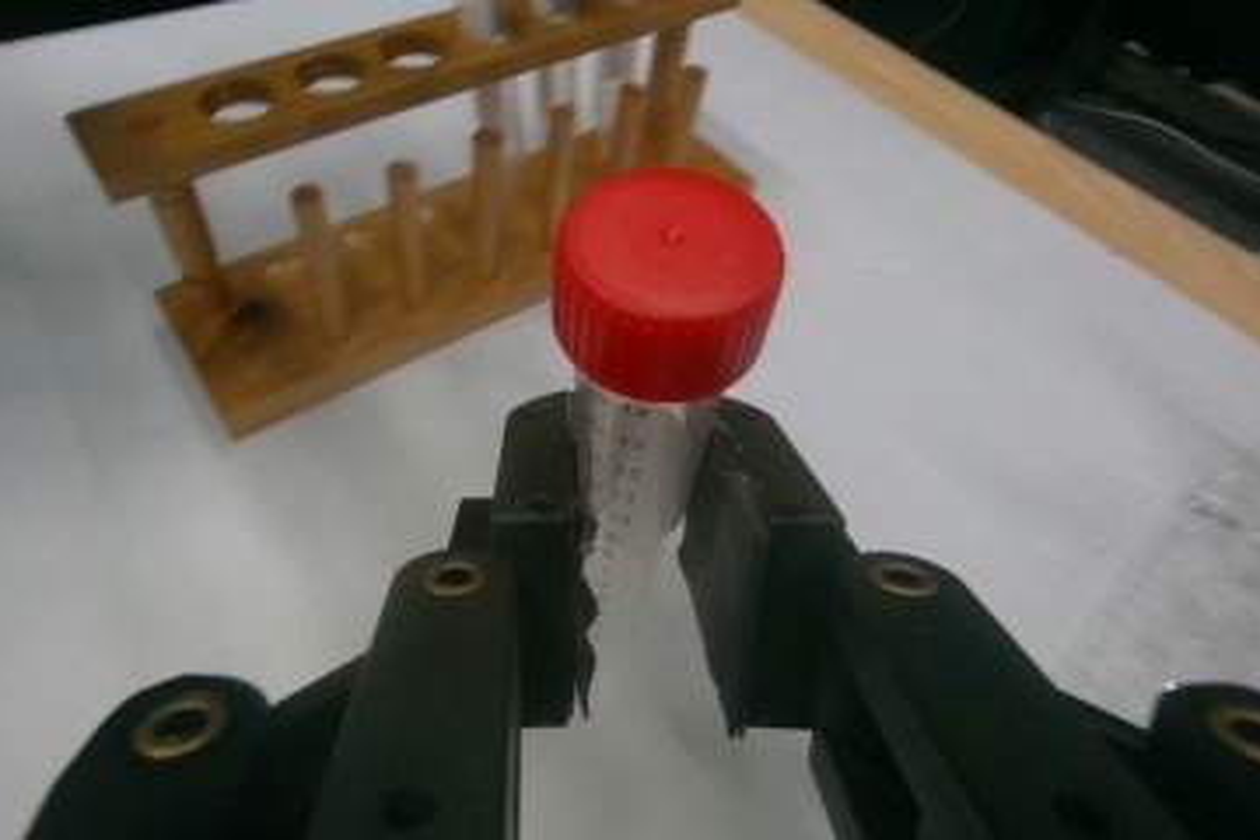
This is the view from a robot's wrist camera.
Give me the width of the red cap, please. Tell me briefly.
1.7 centimeters wide.
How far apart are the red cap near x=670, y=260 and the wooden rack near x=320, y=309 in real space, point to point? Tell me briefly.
It's about 21.3 centimeters.
